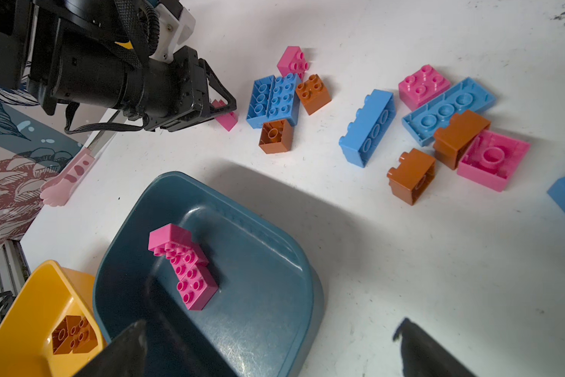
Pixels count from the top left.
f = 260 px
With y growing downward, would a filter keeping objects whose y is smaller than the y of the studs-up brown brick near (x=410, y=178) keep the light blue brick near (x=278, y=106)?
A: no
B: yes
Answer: B: yes
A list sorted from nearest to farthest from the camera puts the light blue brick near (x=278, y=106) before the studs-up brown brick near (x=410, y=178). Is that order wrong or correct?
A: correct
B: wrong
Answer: B: wrong
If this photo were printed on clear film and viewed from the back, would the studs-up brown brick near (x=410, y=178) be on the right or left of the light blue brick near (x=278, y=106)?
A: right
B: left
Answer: B: left
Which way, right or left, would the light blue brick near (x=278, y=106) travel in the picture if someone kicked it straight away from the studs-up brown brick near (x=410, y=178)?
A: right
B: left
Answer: B: left
